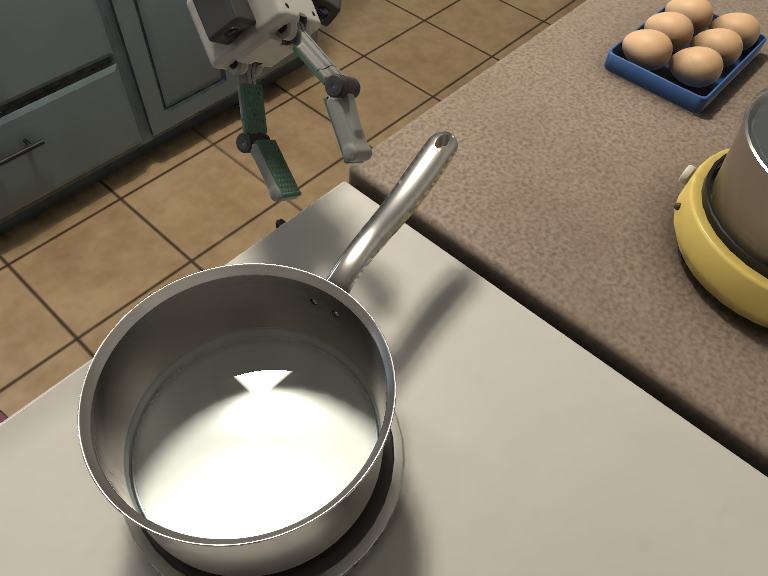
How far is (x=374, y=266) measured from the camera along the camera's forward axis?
546mm

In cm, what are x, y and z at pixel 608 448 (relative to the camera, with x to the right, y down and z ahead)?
(16.3, 11.6, 45.7)

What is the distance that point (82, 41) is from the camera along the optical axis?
4.818ft

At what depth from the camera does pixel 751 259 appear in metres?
0.48

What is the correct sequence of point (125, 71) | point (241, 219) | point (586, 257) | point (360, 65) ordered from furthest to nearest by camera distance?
point (360, 65) → point (241, 219) → point (125, 71) → point (586, 257)

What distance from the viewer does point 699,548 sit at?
0.42 meters

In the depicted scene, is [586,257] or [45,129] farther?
[45,129]

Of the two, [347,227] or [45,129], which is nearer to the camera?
[347,227]

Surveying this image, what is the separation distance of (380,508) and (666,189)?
41.4cm

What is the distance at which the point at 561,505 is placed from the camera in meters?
0.43

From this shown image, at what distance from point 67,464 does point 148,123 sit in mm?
1519

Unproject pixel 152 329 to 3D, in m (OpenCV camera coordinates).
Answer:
(-0.149, 0.027, 0.408)

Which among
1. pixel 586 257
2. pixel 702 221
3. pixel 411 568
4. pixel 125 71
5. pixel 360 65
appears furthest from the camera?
pixel 360 65

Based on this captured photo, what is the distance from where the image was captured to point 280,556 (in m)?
0.35

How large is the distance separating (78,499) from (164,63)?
4.938 feet

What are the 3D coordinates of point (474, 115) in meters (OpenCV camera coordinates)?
(0.095, -0.181, 0.662)

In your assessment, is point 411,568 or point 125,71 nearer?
point 411,568

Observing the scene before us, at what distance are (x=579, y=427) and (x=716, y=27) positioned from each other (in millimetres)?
548

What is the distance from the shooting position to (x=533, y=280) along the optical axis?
535mm

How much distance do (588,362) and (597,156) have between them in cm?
23.9

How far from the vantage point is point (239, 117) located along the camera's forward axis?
2048 mm

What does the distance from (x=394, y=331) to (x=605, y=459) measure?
0.599 ft

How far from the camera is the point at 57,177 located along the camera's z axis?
1.63 meters
